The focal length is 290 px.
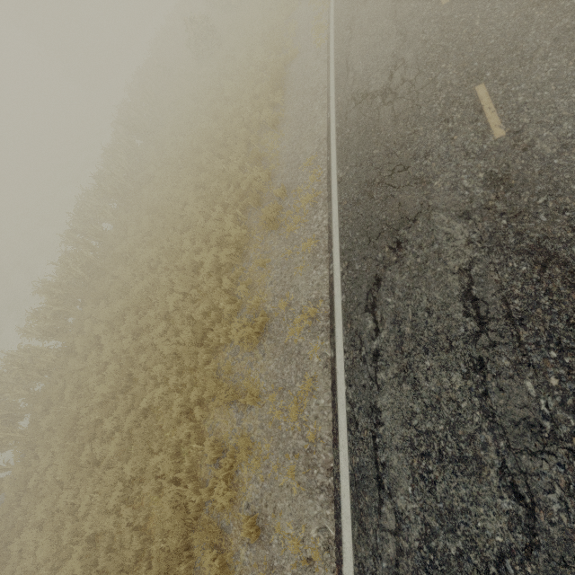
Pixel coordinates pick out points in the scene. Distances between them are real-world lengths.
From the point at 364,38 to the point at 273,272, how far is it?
9057mm

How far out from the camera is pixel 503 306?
456 centimetres

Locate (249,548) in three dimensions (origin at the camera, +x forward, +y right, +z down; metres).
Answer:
(5.40, -0.72, 4.90)

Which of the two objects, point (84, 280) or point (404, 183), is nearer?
point (404, 183)

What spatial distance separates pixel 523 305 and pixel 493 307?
0.38m

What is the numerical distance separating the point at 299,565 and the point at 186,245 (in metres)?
9.60

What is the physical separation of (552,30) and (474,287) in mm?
6148

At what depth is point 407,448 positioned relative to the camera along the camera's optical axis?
4.52 meters

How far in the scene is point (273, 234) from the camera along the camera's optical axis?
8.72 meters

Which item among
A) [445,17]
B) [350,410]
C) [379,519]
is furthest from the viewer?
[445,17]

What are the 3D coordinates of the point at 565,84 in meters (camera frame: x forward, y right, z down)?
(5.50, 5.32, -3.89)

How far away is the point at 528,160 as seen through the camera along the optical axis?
5.27 m

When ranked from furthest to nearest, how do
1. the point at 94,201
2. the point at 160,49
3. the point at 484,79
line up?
1. the point at 160,49
2. the point at 94,201
3. the point at 484,79

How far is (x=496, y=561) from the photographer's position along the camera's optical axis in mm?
3539

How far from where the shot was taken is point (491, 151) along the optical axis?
5.73 m

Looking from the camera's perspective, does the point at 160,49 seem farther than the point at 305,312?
Yes

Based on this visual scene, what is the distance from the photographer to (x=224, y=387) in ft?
23.6

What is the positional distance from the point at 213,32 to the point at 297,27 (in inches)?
337

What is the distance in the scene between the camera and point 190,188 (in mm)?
12805

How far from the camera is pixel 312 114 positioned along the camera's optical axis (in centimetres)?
1024

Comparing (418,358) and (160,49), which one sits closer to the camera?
(418,358)
